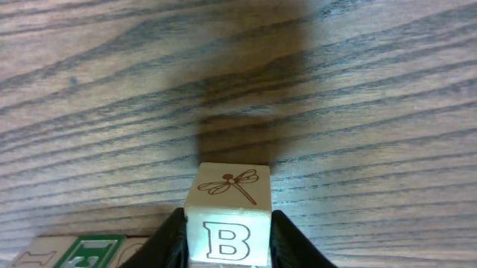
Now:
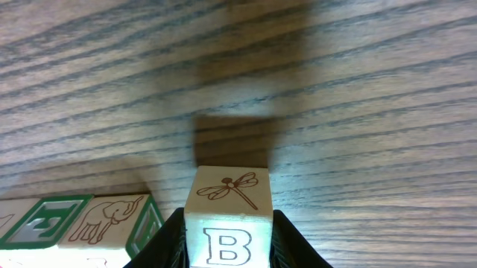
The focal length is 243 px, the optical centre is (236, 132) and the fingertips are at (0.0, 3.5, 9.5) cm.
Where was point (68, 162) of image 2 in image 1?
[108, 206]
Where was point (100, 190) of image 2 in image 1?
[132, 231]
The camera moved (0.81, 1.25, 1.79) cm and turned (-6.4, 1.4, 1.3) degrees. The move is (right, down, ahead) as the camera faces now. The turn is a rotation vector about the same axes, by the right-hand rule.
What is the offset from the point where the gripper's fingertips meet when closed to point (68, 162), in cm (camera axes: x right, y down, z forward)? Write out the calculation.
Same point in image 1: (108, 206)
Lens distortion: small
With the camera's turn undone = (108, 206) rotated by (6.4, -1.4, -1.3) degrees = (105, 181)
Shift in x = 105 - 68 = 37 px
Pixels from centre = 105 - 236 = -131 px
Depth = (focal length * move right - pixels from centre * move ahead) / shift = (243 * 0.81 - (-131) * 1.79) / 37 = (196.83 - (-234.49)) / 37 = 431.32 / 37 = 11.7 cm
Right of the camera = (x - centre x) * depth / focal length = (68 - 236) * 11.7 / 243 = -8.1 cm
Down from the camera = (y - centre y) * depth / focal length = (162 - 132) * 11.7 / 243 = 1.4 cm
From the fingertips = (right, down, depth) - fingertips = (-8.1, 1.4, 11.7) - (0.0, 3.5, 9.5) = (-8.1, -2.1, 2.2) cm
Is that point where the fingertips would close? no
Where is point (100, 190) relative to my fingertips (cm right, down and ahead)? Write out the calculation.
Same point in image 1: (132, 231)
Lens distortion: small
With the camera's turn undone = (132, 231) rotated by (6.4, -1.4, -1.3) degrees = (131, 204)
Shift in x = 131 - 100 = 31 px
Pixels from centre = 131 - 236 = -105 px
Depth = (focal length * move right - pixels from centre * move ahead) / shift = (243 * 0.81 - (-105) * 1.79) / 31 = (196.83 - (-187.95)) / 31 = 384.78 / 31 = 12.4 cm
Right of the camera = (x - centre x) * depth / focal length = (100 - 236) * 12.4 / 243 = -6.9 cm
Down from the camera = (y - centre y) * depth / focal length = (190 - 132) * 12.4 / 243 = 3.0 cm
From the fingertips = (right, down, depth) - fingertips = (-6.9, 3.0, 12.4) - (0.0, 3.5, 9.5) = (-6.9, -0.5, 2.9) cm
Is that point where the fingertips would close? no
